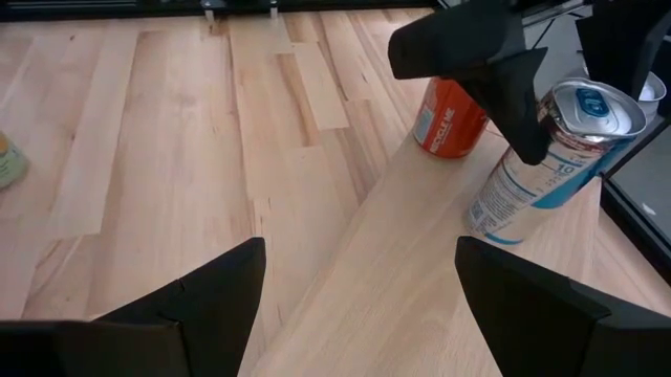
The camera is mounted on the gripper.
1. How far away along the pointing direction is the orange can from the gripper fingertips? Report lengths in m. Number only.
0.210
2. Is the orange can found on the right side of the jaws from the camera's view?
yes
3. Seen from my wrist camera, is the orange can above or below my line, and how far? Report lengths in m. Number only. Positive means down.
-0.013
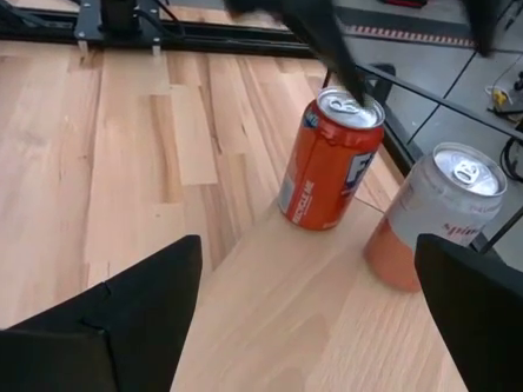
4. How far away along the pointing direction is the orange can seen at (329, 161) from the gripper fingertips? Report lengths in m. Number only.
0.188
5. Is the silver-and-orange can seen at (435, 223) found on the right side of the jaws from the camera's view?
yes
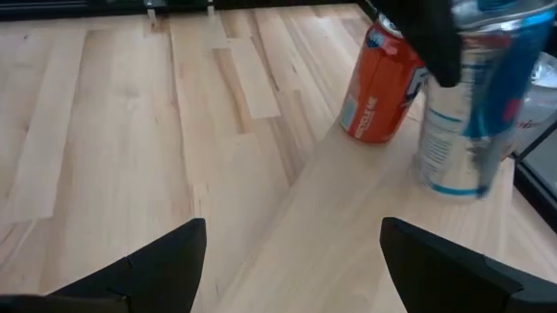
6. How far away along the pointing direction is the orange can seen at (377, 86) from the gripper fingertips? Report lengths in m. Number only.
0.199
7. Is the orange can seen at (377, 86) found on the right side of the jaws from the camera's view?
yes
